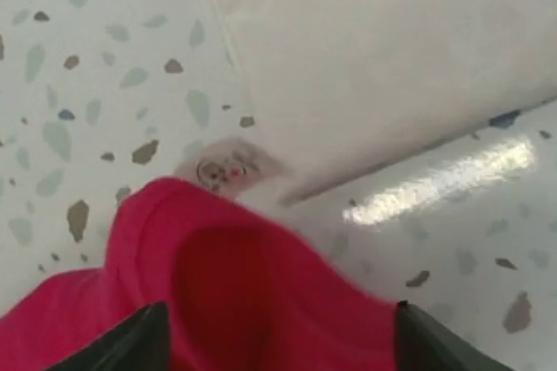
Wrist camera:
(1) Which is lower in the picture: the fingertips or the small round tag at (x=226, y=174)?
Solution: the fingertips
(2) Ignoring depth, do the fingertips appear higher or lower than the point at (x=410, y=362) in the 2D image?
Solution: higher
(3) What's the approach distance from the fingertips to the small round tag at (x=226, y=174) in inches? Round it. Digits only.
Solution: 7
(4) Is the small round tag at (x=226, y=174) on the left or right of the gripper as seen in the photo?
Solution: left
